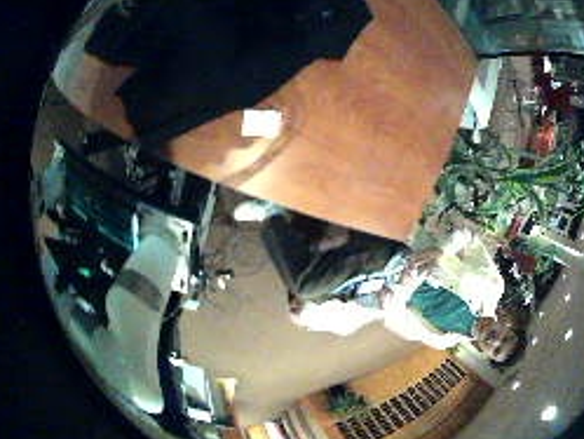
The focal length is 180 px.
- Depth reading at the spot at pixel (247, 278) (cm)? No need to be exact. Answer in a sentence.
- Its depth is about 130 centimetres.
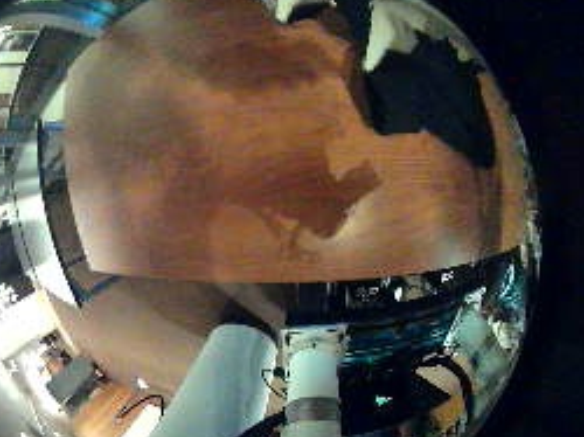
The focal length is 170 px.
- Depth reading at the spot at pixel (188, 396) (cm)? No need to be exact. Answer in a sentence.
- Its depth is about 45 centimetres.
